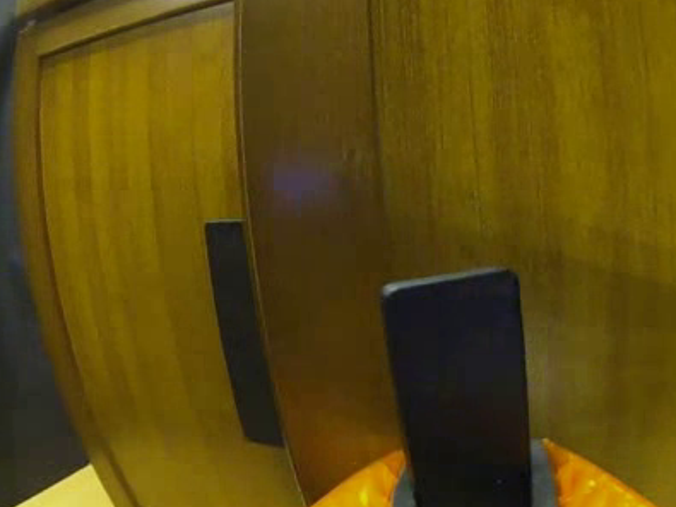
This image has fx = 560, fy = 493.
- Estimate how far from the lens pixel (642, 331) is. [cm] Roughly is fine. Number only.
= 17
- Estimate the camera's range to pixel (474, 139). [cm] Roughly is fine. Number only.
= 15
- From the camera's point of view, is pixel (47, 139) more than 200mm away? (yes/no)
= yes
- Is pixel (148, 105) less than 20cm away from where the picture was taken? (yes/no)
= no
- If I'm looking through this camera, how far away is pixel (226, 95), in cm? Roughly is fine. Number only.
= 32
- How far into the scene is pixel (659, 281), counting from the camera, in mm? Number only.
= 172
